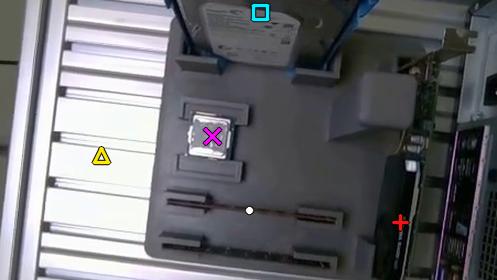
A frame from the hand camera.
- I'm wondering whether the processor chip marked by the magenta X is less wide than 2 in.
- Yes
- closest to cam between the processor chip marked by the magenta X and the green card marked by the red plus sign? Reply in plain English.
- The green card is nearer.
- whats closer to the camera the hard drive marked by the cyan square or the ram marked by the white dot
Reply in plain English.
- The hard drive, it seems.
